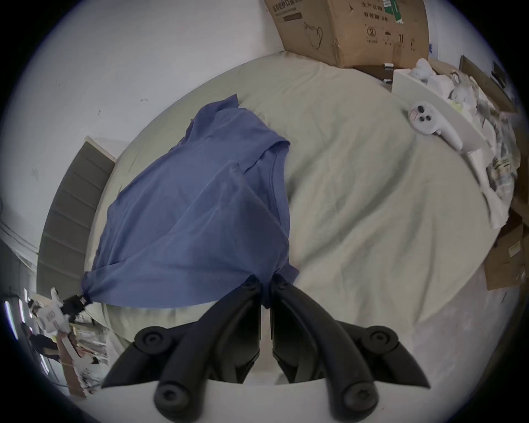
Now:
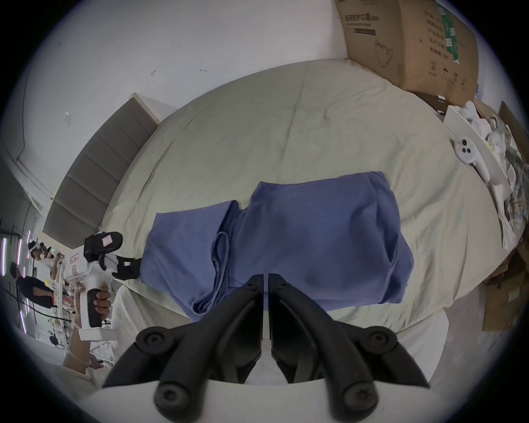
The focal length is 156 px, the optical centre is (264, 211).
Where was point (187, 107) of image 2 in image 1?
[137, 139]
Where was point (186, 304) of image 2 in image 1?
hidden
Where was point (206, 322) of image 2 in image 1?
on the gripper
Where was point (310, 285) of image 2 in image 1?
hidden
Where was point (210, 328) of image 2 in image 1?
on the gripper
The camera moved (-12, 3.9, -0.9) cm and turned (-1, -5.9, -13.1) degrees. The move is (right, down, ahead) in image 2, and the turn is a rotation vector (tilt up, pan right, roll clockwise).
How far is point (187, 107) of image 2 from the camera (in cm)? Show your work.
In image 1: (137, 139)
Lens distortion: too large to triangulate
Depth: about 80.3 cm
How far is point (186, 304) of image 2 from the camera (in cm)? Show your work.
In image 1: hidden, so can't triangulate
Depth: about 18.6 cm
